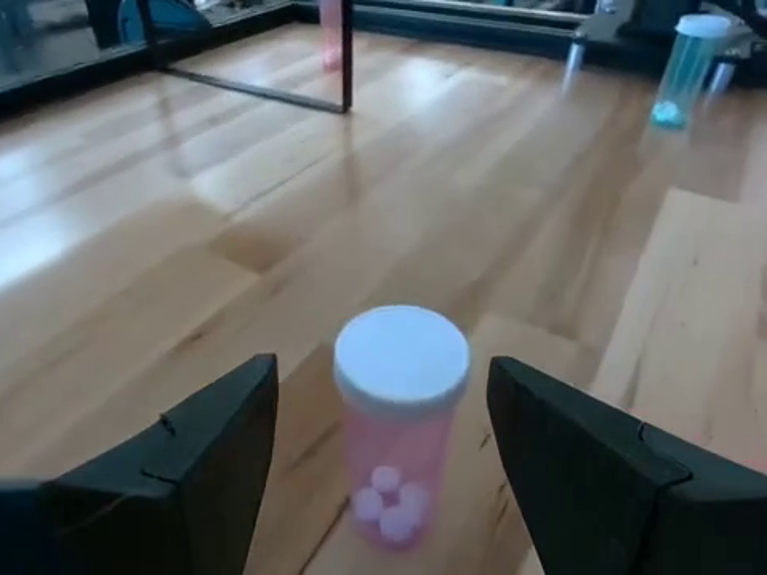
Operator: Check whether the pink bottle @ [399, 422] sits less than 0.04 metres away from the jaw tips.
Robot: Yes.
